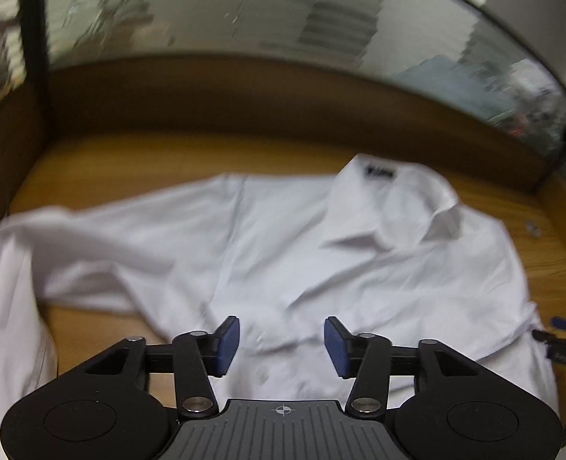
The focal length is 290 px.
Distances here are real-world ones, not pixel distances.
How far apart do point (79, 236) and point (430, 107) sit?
54.9 cm

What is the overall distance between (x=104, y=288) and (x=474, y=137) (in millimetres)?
672

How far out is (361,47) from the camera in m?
0.38

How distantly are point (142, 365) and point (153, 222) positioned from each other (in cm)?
22.5

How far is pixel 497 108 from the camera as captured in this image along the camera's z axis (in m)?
0.44

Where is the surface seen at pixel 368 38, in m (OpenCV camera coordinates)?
(0.132, -0.305, 0.364)

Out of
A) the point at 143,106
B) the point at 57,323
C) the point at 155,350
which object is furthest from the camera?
the point at 143,106

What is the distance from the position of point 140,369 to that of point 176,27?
1.416ft

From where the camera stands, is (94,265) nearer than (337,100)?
Yes

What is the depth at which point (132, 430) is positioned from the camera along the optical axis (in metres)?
0.04

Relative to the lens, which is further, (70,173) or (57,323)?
(70,173)

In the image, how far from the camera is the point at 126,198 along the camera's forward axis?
0.31 metres

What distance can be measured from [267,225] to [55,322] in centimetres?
24.4

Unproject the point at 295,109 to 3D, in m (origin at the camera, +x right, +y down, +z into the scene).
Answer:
(0.019, -0.192, 0.428)

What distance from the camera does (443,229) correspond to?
347 millimetres

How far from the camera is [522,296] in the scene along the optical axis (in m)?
0.31

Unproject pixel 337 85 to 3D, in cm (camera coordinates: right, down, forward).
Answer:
(8.4, -23.0, 40.8)

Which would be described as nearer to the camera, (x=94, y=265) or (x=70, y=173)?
(x=94, y=265)

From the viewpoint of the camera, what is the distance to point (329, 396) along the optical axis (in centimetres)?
20.9

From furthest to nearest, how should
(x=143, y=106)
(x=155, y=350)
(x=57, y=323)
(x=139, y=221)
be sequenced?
(x=143, y=106) > (x=139, y=221) > (x=57, y=323) > (x=155, y=350)

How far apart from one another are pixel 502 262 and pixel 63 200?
632 mm

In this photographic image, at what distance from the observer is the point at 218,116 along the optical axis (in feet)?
1.36

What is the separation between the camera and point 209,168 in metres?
0.37
